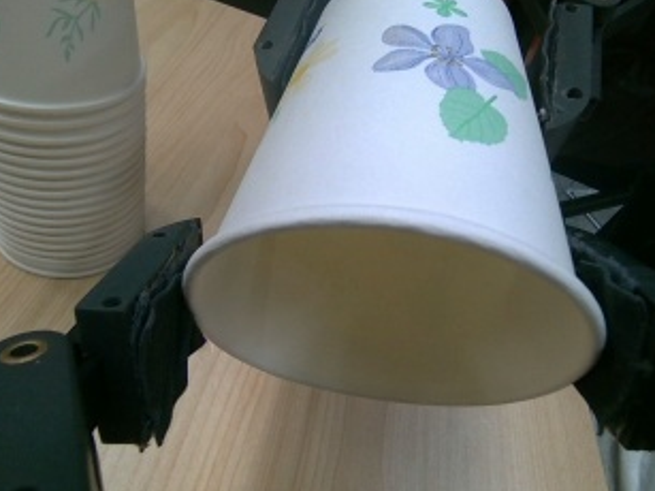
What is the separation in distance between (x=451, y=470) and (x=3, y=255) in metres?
0.24

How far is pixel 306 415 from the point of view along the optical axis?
0.691 ft

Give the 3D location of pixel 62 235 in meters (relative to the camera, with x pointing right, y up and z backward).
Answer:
(-0.118, 0.004, -0.203)

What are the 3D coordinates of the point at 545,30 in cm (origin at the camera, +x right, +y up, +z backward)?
(5.9, 5.8, -12.5)

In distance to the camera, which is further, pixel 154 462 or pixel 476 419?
pixel 476 419

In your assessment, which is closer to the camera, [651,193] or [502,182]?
[502,182]

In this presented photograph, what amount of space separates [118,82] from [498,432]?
0.23 m

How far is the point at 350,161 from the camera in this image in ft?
0.20

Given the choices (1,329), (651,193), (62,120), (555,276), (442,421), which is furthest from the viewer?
(651,193)

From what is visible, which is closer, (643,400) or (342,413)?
(643,400)

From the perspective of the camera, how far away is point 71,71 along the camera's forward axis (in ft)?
0.51

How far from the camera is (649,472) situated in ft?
0.79

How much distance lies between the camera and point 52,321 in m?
0.21

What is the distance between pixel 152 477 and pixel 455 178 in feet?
0.58

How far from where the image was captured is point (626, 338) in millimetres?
70

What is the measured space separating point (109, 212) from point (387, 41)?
0.559 feet

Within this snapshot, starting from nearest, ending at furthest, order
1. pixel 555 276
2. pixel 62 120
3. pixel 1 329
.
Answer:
pixel 555 276
pixel 62 120
pixel 1 329

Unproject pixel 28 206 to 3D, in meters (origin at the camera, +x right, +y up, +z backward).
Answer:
(-0.124, 0.016, -0.189)

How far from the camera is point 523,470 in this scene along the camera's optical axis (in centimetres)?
22.2

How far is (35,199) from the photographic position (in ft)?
0.61

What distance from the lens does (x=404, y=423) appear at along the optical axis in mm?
221

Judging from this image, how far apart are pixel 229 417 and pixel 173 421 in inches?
0.91

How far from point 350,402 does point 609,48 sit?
22.4cm
